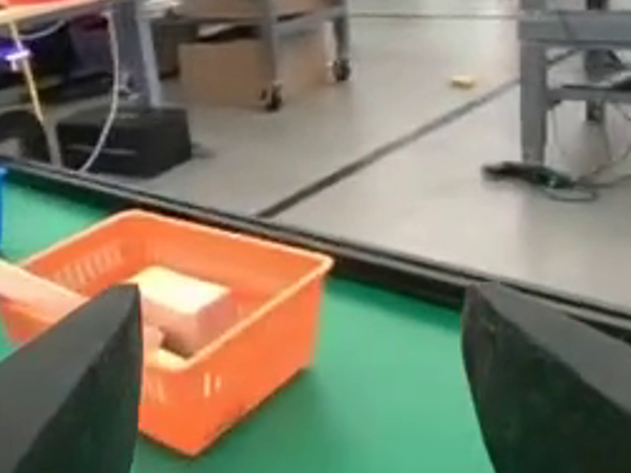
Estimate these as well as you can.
Is the distance from the camera to the spot at pixel (x=627, y=428) greater than the distance to the spot at pixel (x=353, y=187)?
=> no
Given the spot at pixel (x=343, y=33) and the spot at pixel (x=506, y=466), return the one farther from the camera.
=> the spot at pixel (x=343, y=33)
Find the distance between the spot at pixel (x=576, y=449) and the camera. Report lengths in m.
=> 0.081 meters
What's the depth of the spot at pixel (x=86, y=418) in this frame? Report lengths in m.
=> 0.077 meters
For this image, determine the depth of the spot at pixel (x=499, y=182). Report lengths in m.
=> 2.662 meters
